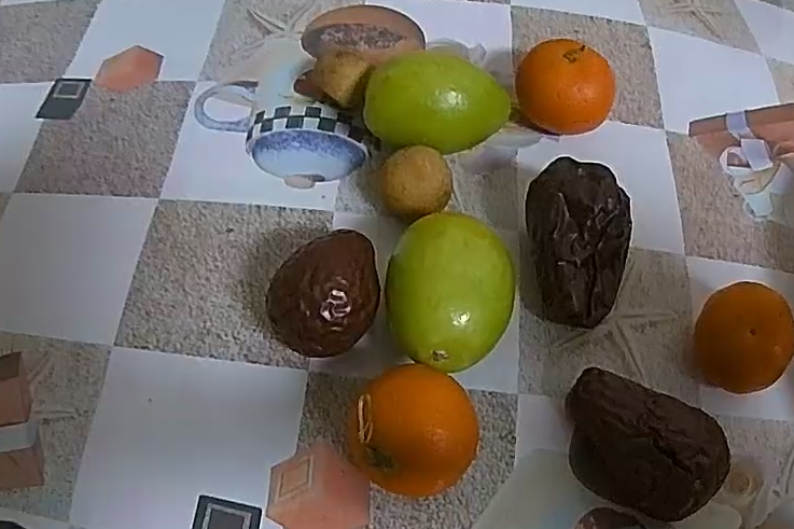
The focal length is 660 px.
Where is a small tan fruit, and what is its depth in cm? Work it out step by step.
Location: (414, 175)
Endpoints: (381, 191), (450, 171)
Size in the image = √((450 − 381)² + (191 − 171)²) = 72 px
Real size ≈ 2.4 cm
Depth = focal length × real size ÷ size in the image = 660 × 2.4 ÷ 72 = 22.0 cm
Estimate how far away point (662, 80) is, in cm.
24.6
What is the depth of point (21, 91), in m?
0.273
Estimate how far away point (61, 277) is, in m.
0.229
